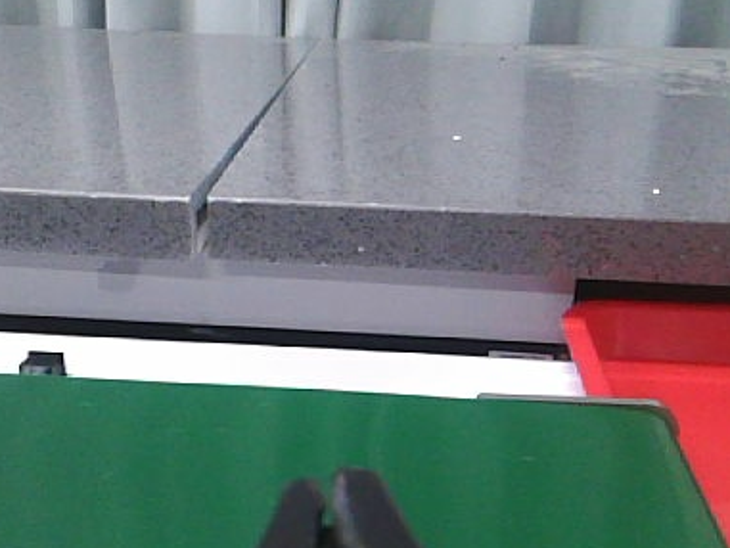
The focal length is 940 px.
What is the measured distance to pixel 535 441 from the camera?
361mm

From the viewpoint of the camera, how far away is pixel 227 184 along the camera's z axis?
56.3 centimetres

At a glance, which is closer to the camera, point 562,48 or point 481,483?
point 481,483

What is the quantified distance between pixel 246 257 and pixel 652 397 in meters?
0.243

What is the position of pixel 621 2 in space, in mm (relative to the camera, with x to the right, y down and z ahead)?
(296, -313, 1119)

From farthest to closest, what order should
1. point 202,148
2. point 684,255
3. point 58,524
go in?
1. point 202,148
2. point 684,255
3. point 58,524

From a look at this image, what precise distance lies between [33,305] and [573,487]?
38.2 centimetres

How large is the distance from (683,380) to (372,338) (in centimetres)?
18.2

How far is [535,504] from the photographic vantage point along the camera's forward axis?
1.069 ft

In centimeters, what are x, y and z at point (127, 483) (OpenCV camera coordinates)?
(-8.3, 7.3, 32.6)

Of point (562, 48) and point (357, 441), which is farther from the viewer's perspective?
point (562, 48)

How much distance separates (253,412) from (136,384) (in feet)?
0.178

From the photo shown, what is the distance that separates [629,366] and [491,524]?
0.275 metres

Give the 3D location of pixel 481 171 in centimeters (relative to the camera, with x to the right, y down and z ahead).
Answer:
(7.4, -6.5, 60.6)

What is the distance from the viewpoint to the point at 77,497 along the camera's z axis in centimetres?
31.8

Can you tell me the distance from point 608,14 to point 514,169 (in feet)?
1.978

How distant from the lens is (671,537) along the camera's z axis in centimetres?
31.3

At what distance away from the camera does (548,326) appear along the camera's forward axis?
574 mm

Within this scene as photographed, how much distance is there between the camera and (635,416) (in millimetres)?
382

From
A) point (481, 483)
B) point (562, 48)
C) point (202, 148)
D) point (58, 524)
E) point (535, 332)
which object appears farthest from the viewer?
point (562, 48)

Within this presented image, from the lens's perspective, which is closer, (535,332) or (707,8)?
(535,332)

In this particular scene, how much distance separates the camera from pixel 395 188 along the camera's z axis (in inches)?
22.24

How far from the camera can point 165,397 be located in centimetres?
38.0
